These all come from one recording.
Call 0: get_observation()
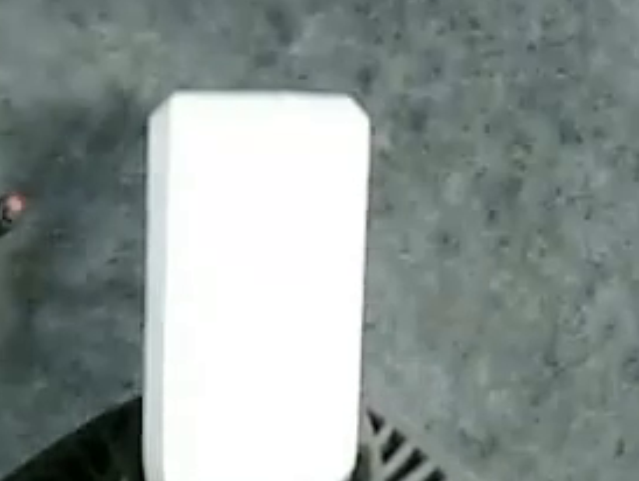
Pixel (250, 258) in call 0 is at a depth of 11 centimetres.
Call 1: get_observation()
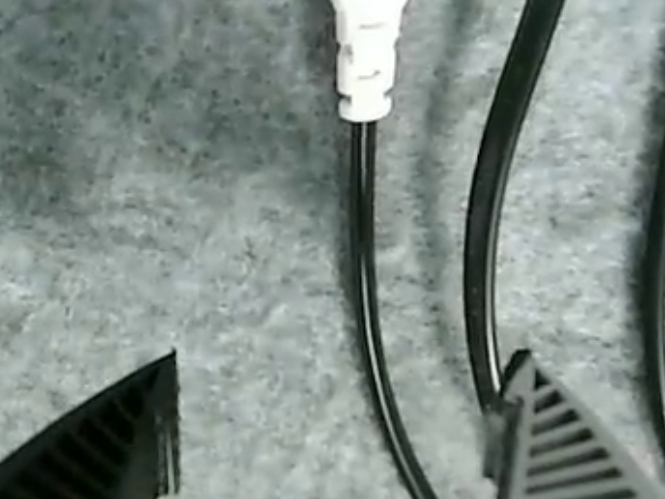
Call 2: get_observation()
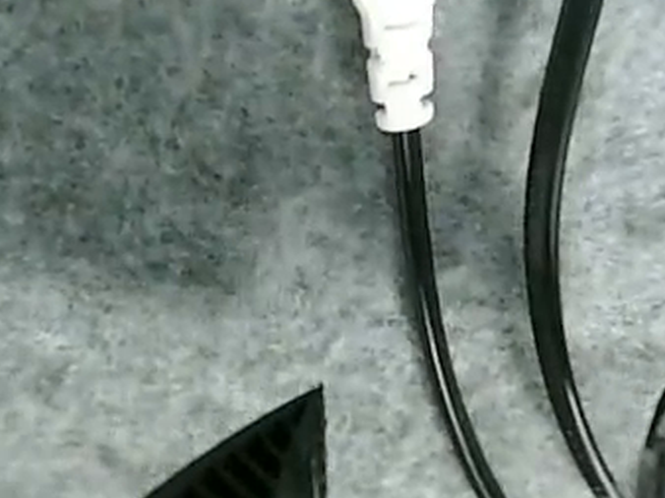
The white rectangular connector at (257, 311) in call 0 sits 11 centimetres from the camera.
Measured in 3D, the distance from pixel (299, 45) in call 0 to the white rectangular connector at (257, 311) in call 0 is 5 centimetres.
